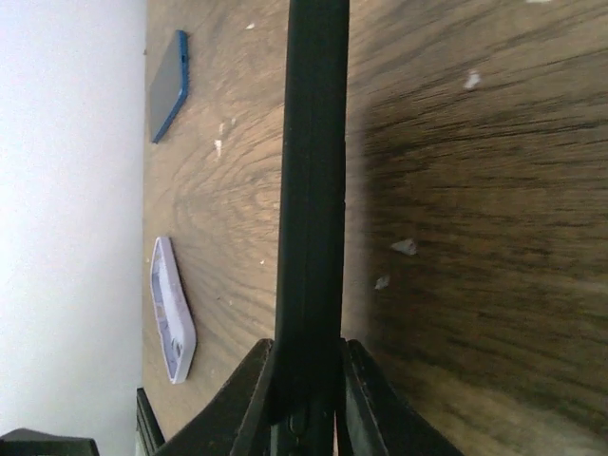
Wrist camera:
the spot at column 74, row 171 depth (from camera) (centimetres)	58.1
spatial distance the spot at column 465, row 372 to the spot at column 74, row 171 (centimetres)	64.0
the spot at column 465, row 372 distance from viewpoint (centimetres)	10.4
